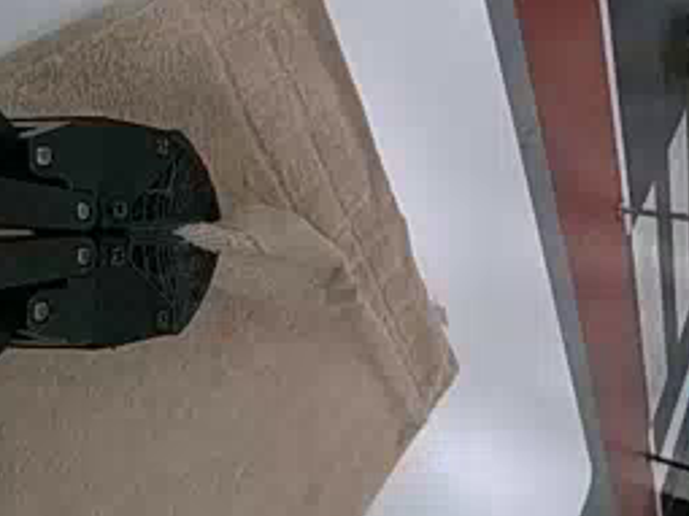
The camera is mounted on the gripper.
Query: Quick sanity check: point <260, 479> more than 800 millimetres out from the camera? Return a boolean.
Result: false
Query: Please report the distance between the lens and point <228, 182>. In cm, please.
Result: 27.7 centimetres
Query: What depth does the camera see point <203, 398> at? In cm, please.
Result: 28.7 centimetres
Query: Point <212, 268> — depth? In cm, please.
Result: 24.7 centimetres
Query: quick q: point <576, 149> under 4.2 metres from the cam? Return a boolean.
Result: true
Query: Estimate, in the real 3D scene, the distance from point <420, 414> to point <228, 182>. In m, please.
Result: 0.238 metres
